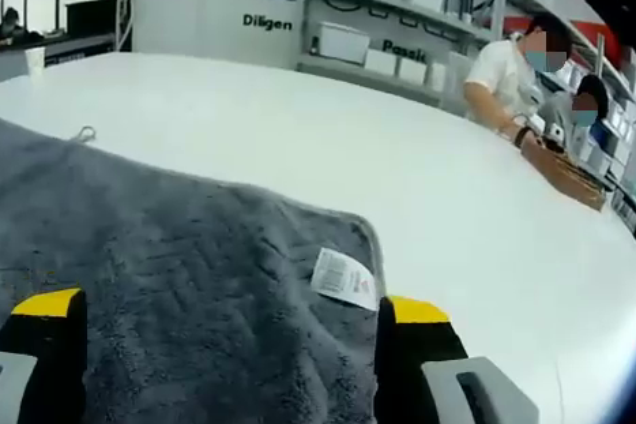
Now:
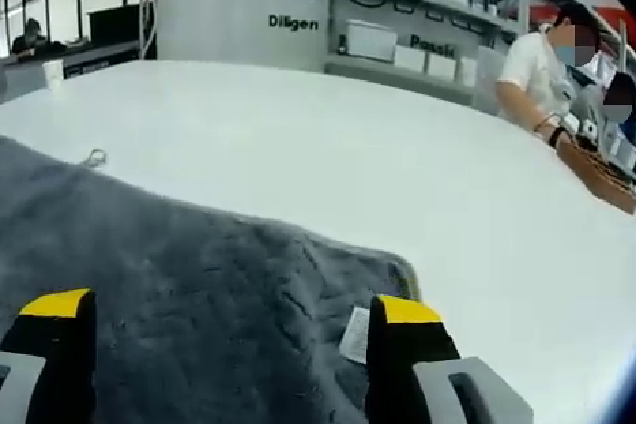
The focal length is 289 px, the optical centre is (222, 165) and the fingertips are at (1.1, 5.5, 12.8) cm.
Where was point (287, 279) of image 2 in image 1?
[263, 227]
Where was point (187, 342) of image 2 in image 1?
[178, 278]
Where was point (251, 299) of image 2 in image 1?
[232, 245]
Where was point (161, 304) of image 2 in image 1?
[153, 249]
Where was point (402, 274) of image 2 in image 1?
[363, 231]
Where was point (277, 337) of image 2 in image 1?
[257, 274]
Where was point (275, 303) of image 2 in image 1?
[254, 247]
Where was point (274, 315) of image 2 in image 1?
[253, 257]
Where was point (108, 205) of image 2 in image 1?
[100, 173]
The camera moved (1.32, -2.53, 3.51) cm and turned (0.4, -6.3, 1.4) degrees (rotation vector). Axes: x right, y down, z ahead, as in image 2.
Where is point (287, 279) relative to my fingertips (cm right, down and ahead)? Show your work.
Same point in image 1: (263, 227)
Lens distortion: too large to triangulate
Estimated depth ≈ 17.9 cm
Right of the camera ≈ 4.3 cm
Down from the camera ≈ 7.6 cm
Offset = (right, down, depth) - fingertips = (4.3, 7.6, 17.9) - (1.1, 5.5, 12.8) = (3.2, 2.1, 5.1) cm
Between the fingers? no
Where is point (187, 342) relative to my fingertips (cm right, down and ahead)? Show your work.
Same point in image 1: (178, 278)
Lens distortion: too large to triangulate
Estimated depth ≈ 13.8 cm
Right of the camera ≈ -1.9 cm
Down from the camera ≈ 9.8 cm
Offset = (right, down, depth) - fingertips = (-1.9, 9.8, 13.8) - (1.1, 5.5, 12.8) = (-3.0, 4.3, 1.0) cm
Between the fingers? no
